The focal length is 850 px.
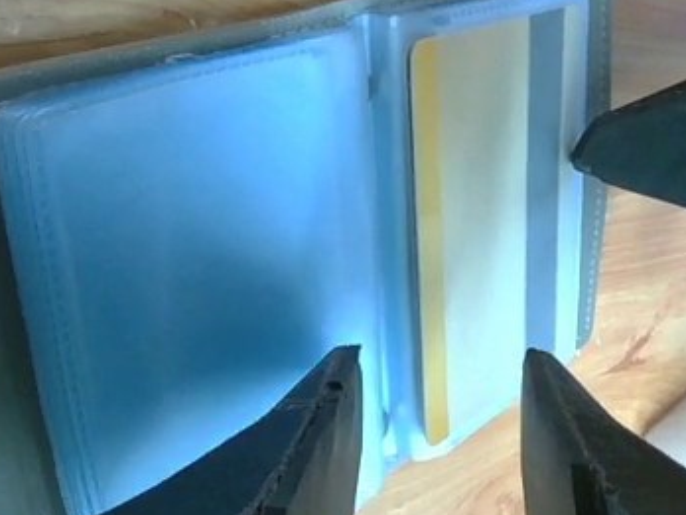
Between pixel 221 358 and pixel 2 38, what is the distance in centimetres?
5.6

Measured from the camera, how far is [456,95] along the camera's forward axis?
157 millimetres

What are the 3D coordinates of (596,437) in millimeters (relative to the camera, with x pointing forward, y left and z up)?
(99, -30, -21)

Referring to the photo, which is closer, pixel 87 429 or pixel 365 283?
pixel 87 429

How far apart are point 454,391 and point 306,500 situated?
0.097m

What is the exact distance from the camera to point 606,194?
222mm

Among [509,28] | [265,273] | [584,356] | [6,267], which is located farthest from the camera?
[584,356]

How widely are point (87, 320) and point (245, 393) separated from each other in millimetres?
33

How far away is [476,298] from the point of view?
0.583ft

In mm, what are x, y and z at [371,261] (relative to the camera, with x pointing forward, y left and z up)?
(159, -6, -1)

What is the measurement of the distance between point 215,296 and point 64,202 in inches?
1.17

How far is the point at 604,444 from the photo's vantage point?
0.096 m

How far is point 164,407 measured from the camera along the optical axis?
0.439 feet

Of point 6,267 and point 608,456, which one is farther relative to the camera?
point 6,267

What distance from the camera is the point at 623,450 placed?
0.094 m

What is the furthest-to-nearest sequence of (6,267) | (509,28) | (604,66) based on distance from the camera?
(604,66)
(509,28)
(6,267)

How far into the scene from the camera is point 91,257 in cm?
11.9

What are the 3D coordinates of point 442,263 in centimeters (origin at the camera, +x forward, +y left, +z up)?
(16.7, -2.0, -0.1)

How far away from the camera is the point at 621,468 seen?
0.088 metres

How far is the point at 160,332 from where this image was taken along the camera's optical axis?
0.426 ft

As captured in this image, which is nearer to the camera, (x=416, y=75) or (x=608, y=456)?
(x=608, y=456)

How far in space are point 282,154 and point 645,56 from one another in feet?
0.412

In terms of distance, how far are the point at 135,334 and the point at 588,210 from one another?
12.1 centimetres
